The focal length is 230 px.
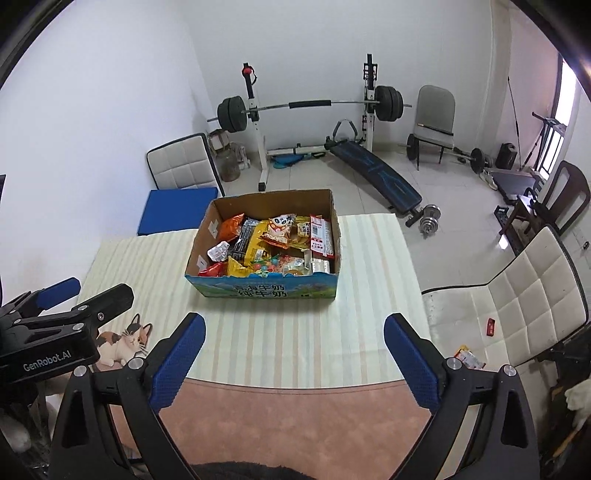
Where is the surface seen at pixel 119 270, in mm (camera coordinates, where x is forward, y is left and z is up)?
(683, 656, -77)

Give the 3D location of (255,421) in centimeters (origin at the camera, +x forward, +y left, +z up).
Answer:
(38.6, 8.1, -36.8)

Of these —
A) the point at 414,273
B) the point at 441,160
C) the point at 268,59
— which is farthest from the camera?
the point at 441,160

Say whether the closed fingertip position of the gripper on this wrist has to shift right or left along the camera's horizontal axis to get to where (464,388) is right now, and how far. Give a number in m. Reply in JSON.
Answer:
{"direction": "right", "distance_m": 0.063}

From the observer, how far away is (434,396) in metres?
0.061

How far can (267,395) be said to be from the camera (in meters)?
0.422

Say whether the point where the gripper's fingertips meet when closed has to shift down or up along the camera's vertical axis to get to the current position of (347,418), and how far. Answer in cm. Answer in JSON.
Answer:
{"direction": "down", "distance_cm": 31.2}

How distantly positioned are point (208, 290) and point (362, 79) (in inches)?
80.13

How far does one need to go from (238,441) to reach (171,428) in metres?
0.179

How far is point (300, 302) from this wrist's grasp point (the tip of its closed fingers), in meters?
0.433

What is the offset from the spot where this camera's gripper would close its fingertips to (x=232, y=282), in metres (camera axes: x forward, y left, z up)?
(0.366, 0.136, -0.036)

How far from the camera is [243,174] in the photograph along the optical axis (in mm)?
2306

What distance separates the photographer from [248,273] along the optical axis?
21.87 inches

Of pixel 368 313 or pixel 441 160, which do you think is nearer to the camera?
pixel 368 313

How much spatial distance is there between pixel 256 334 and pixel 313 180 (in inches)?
68.85

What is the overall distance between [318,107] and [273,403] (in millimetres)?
2201

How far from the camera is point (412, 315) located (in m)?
0.493

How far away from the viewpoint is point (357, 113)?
1.813 m

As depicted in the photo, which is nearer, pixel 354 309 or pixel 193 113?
pixel 354 309

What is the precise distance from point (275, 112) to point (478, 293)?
2150 millimetres

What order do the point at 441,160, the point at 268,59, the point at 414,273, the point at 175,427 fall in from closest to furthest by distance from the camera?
the point at 175,427 → the point at 414,273 → the point at 268,59 → the point at 441,160

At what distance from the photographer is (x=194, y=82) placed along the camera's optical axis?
145.2 centimetres

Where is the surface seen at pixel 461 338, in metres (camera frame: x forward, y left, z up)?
(0.665, -0.659, -0.345)

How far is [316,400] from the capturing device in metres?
0.405

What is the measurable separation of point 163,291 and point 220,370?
31.1 centimetres

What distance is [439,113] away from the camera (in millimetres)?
1466

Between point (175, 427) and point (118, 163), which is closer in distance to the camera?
point (175, 427)
